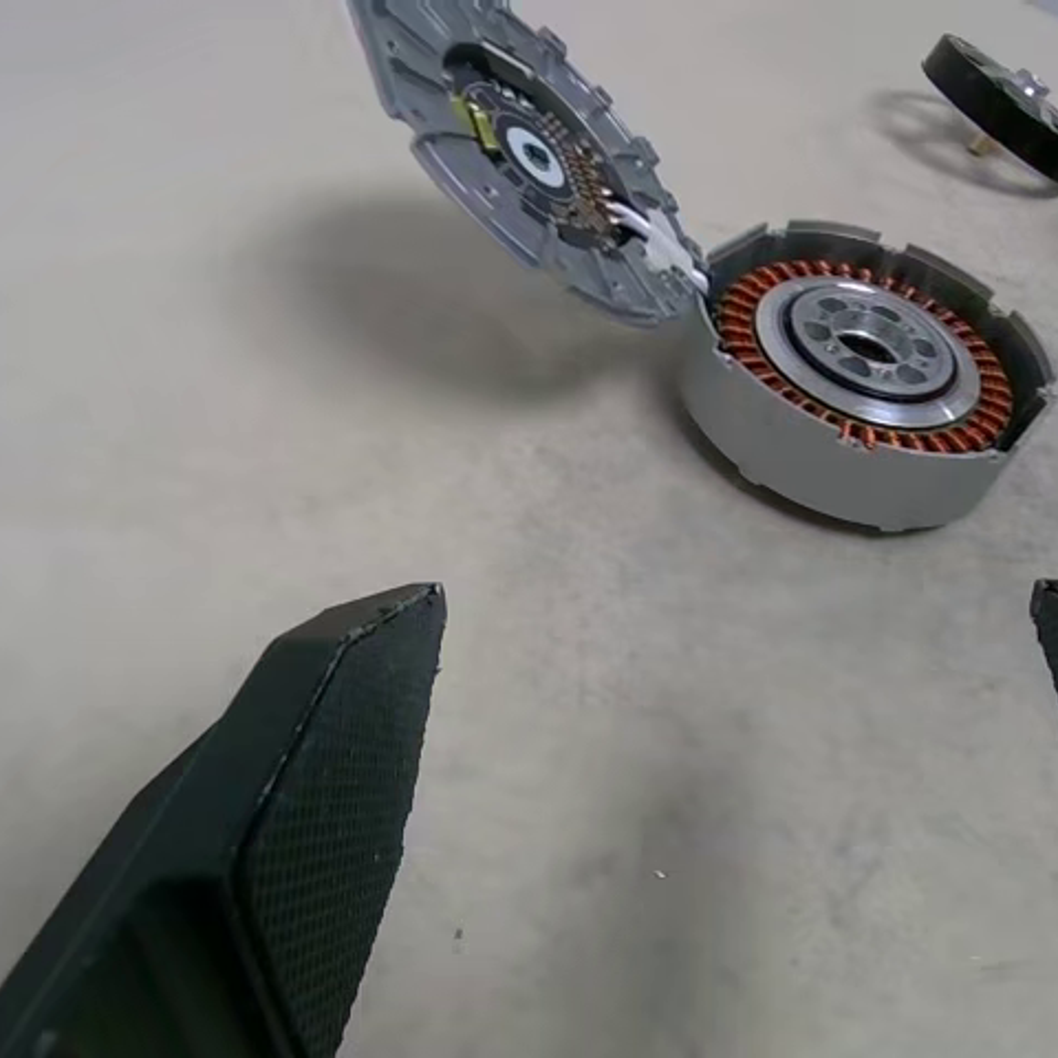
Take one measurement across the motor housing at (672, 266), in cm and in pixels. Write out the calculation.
Physical span ≈ 14.6 cm
Opposite edges: (379, 93), (1003, 462)
Span in pixels = √((1003 − 379)² + (462 − 93)²) = 725 px
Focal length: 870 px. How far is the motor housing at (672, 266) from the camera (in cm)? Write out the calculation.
Depth = focal length × physical span / span in pixels = 870 × 14.6 / 725 = 17.5 cm
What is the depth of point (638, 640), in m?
0.16
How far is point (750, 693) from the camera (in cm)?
16.0
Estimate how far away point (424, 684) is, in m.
0.10
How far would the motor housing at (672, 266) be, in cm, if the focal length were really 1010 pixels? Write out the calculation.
Depth = focal length × physical span / span in pixels = 1010 × 14.6 / 725 = 20.3 cm
